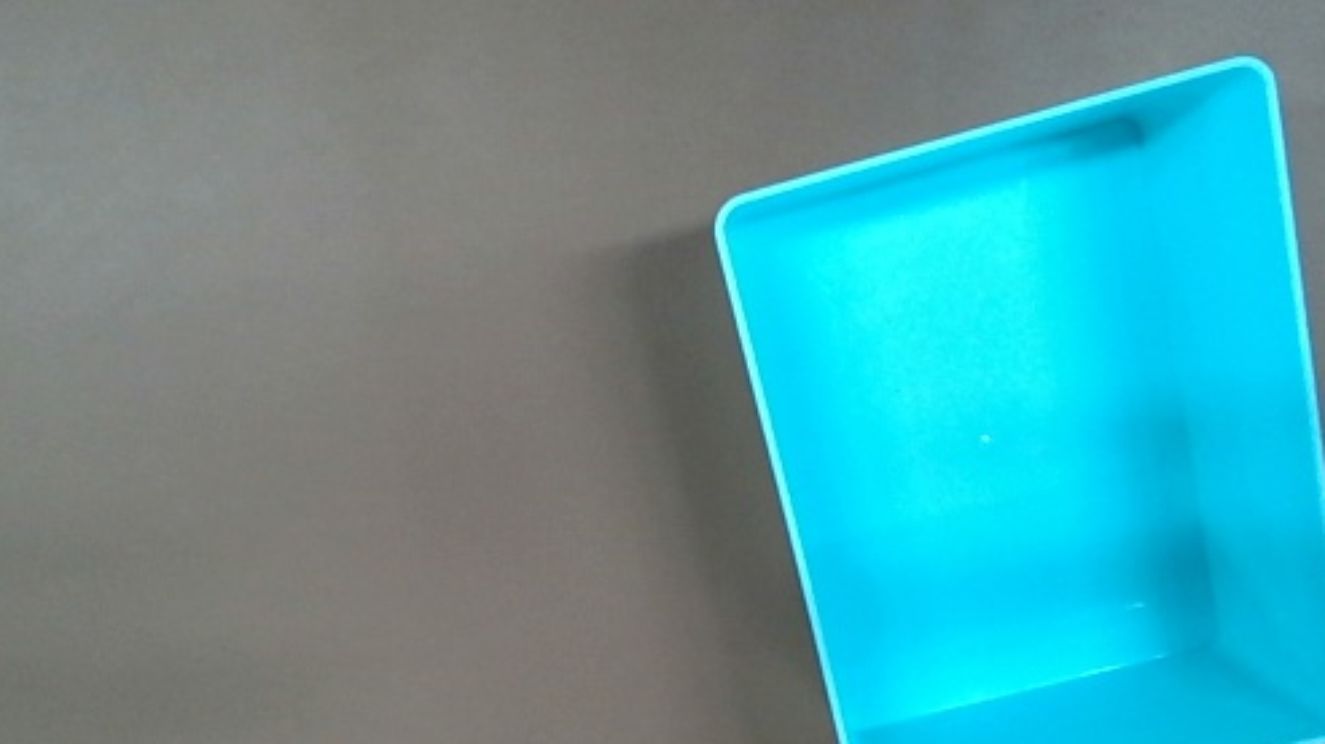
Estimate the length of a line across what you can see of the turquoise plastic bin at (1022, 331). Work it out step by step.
True size ≈ 25.1 cm
Edges: (789, 517), (1312, 393)
Size in pixels = sqrt((1312 - 789)^2 + (517 - 393)^2) = 537 px
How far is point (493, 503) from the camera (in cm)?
58.0
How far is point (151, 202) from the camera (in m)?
0.549
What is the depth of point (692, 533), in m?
0.582
